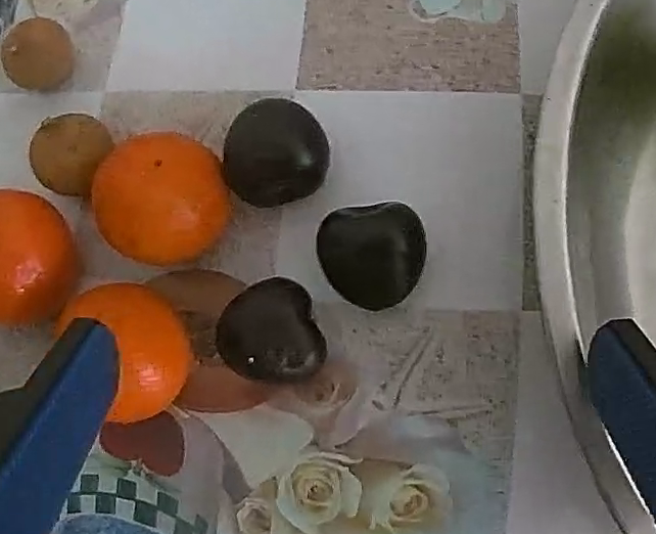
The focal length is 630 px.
Range to the spot at (x=198, y=25), in centimeters? Roughly is fine. Write numbers in words. nineteen centimetres
How far does the camera sit from the spot at (x=347, y=154), in centimeters? Roughly is fine. Write numbers in words. seventeen centimetres
Give me the depth of the spot at (x=522, y=453). Give it in centimeters. Roughly is fine. Write numbers in words. fifteen centimetres
Would you say the spot at (x=569, y=101) or the spot at (x=464, y=97) is farther from the camera? the spot at (x=464, y=97)
Quick one: depth of the spot at (x=379, y=513), in centimeters? Roughly is fine. Write numbers in words. sixteen centimetres
depth from camera for the spot at (x=195, y=523)
Give it in centimeters. Roughly is fine. Write numbers in words. sixteen centimetres
